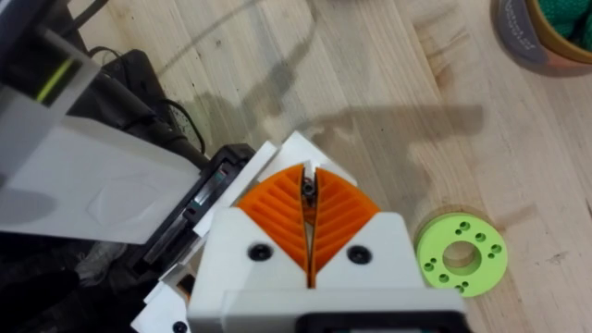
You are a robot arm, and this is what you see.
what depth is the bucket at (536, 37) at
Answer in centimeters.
24.7 centimeters
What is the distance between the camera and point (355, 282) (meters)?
0.102 meters
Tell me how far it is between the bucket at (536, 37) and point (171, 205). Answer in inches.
11.0 inches
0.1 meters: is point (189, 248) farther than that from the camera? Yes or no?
Yes
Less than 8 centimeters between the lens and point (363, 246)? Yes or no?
No
